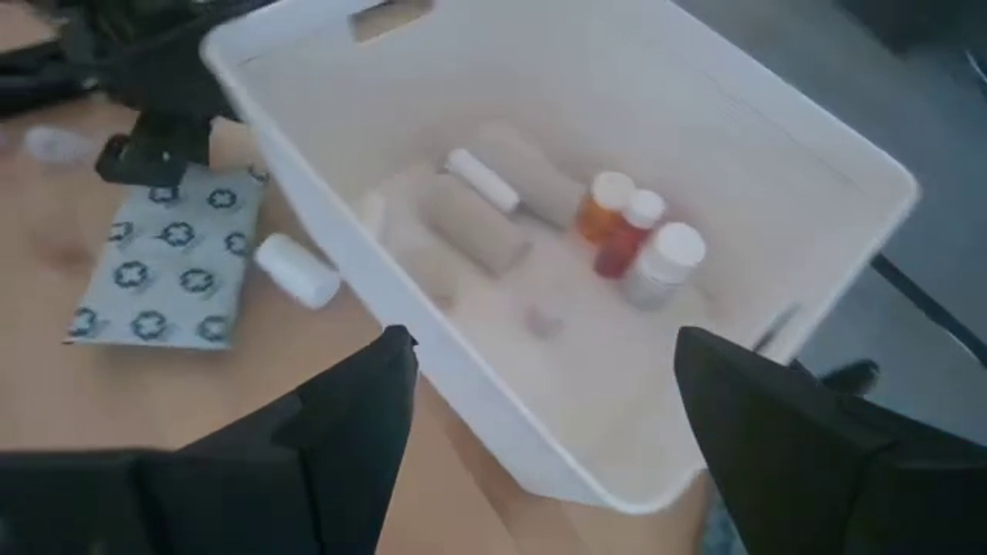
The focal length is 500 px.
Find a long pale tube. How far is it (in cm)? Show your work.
Pixel: (481, 179)
Endpoints: (449, 154), (517, 205)
Size in pixels = sqrt((517 - 449)^2 + (205 - 154)^2) = 85 px
Physical size ≈ 8.7 cm
Distance from the camera = focal length * physical size / size in pixels = 500 * 8.7 / 85 = 51.2 cm
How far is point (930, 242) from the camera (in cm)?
169.5
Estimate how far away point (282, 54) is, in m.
0.372
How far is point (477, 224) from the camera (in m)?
0.491
